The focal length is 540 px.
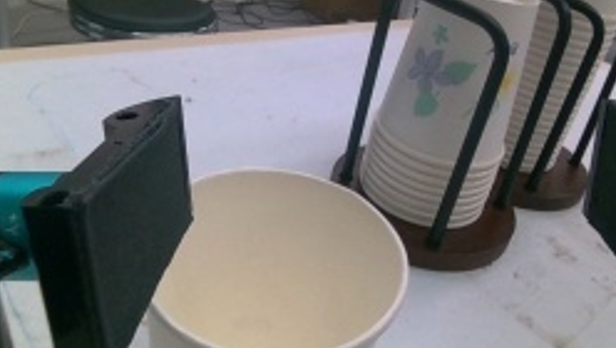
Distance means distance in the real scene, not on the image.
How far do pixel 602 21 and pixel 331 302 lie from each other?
0.214 metres

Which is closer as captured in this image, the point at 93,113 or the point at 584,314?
the point at 584,314

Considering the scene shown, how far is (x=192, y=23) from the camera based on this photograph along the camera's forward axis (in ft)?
3.797

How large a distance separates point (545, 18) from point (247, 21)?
7.787ft

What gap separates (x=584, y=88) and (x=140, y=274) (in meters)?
0.290

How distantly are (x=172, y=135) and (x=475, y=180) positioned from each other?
20.7 cm

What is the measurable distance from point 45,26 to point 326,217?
213.5 cm

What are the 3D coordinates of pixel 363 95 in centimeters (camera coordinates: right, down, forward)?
(2.9, -4.1, 27.7)

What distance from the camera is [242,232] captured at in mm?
179

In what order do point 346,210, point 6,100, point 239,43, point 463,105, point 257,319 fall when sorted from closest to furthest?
point 346,210, point 257,319, point 463,105, point 6,100, point 239,43

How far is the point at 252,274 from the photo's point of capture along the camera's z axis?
186mm

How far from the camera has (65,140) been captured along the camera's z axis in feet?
1.032

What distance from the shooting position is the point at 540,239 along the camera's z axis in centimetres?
30.7

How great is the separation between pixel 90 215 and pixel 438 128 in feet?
0.687

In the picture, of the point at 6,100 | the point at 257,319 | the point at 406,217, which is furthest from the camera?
the point at 6,100

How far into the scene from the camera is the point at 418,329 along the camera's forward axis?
9.33 inches

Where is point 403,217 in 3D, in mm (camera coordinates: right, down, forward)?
(50, 22, 280)

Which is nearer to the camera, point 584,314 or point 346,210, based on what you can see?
point 346,210

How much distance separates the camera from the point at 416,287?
10.17 inches

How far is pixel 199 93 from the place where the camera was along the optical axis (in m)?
0.393

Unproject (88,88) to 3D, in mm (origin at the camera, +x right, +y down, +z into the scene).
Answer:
(-149, -59, 373)

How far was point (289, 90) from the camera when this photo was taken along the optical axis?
1.386 feet

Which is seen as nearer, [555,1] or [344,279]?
[344,279]
